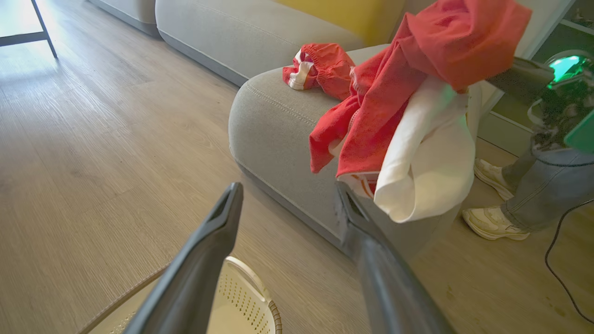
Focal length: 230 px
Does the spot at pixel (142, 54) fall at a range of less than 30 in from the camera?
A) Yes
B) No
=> B
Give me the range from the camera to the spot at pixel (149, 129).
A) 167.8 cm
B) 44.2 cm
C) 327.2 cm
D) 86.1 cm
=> D
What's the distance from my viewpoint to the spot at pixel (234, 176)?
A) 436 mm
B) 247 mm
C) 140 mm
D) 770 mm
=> D
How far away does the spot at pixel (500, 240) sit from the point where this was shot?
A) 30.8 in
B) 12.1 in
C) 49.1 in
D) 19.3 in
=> A
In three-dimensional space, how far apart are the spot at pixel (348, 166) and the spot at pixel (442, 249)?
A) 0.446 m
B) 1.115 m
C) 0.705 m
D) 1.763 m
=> C
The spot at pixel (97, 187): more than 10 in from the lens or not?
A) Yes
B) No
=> A
